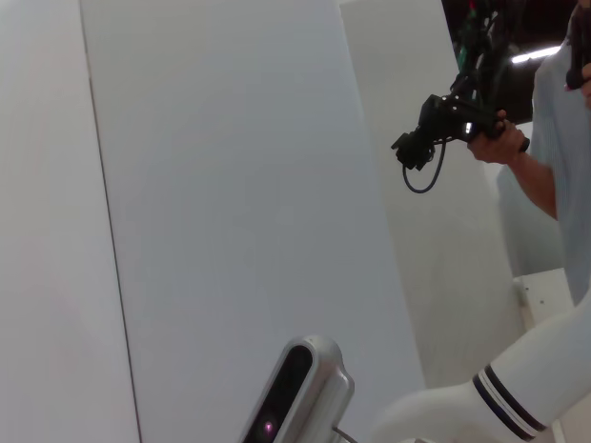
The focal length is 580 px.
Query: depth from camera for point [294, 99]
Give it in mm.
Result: 857 millimetres
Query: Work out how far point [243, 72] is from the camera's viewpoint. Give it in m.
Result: 0.873 metres
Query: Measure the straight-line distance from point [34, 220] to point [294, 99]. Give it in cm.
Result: 39.4 centimetres
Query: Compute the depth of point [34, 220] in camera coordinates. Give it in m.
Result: 0.678 metres
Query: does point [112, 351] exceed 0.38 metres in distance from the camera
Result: yes
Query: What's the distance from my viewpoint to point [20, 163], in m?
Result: 0.677 metres
